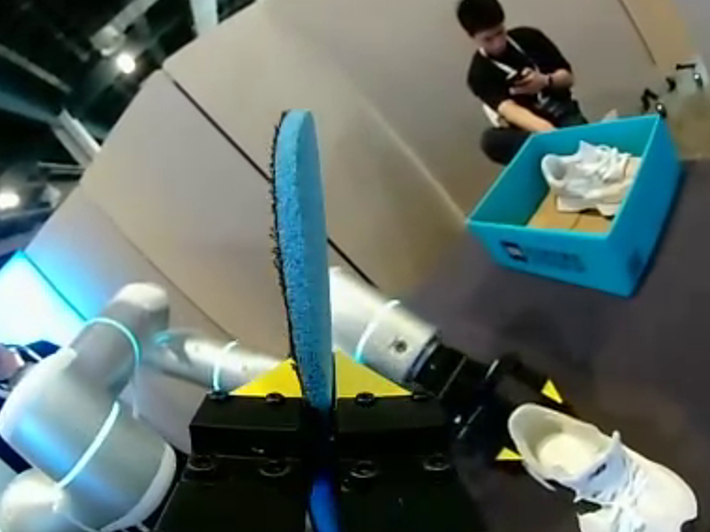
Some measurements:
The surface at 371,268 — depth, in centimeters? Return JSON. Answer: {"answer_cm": 187.9}
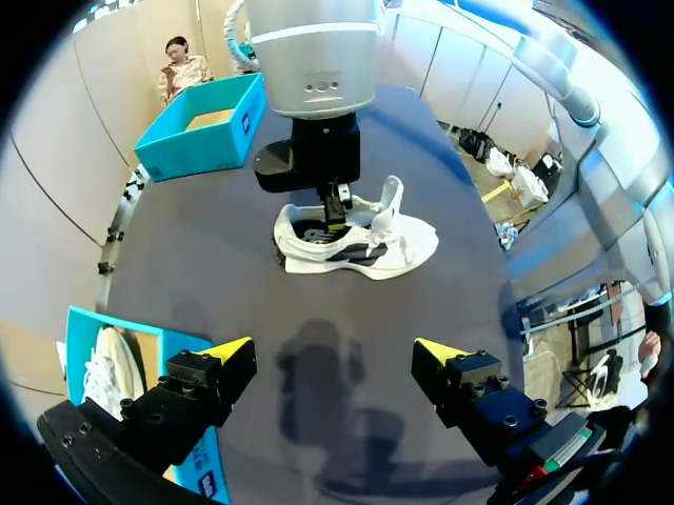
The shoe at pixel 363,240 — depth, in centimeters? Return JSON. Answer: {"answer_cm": 31.8}
